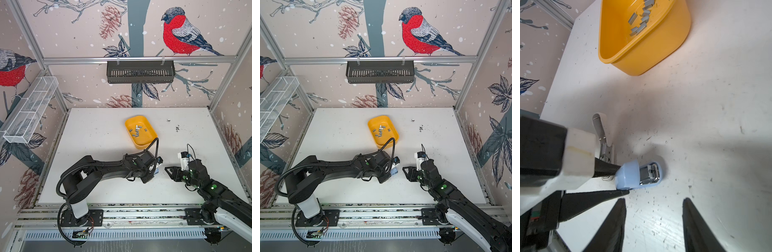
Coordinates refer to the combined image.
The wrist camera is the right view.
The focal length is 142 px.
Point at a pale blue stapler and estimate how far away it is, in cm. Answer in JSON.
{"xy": [628, 177], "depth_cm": 15.0}
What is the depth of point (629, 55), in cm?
21.3
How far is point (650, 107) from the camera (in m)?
0.231
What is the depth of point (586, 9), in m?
0.645
